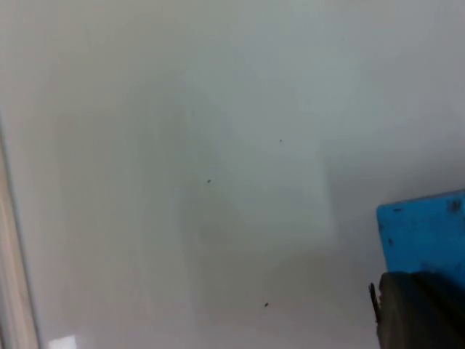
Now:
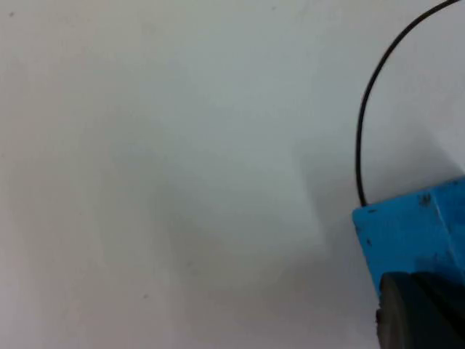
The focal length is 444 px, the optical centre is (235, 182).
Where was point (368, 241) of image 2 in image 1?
moved
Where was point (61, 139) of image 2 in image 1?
[388, 40]
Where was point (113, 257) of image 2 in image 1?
[426, 157]
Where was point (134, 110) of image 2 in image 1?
[455, 24]
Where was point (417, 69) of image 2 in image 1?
out of view
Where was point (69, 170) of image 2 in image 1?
[393, 70]
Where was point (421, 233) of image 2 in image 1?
moved
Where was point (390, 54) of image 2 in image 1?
out of view
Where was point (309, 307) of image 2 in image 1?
out of view
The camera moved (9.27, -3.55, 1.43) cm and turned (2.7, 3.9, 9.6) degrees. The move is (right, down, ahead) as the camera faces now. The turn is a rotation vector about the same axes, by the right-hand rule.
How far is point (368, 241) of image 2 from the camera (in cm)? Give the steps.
In image 1: it moved, so can't triangulate
Estimated depth ≈ 14.9 cm
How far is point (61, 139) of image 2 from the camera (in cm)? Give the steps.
In image 1: (388, 40)
Lens distortion: small
With the camera's turn undone = (388, 40) rotated by (-2.7, -3.9, -9.6) degrees = (330, 45)
Shift in x = 330 - 61 = 269 px
Pixels from centre = 330 - 235 = 95 px
Depth = (focal length · move right - pixels from centre · move ahead) / shift = (444 · 9.27 - 95 · 1.43) / 269 = (4115.88 - 135.85) / 269 = 3980.03 / 269 = 14.8 cm
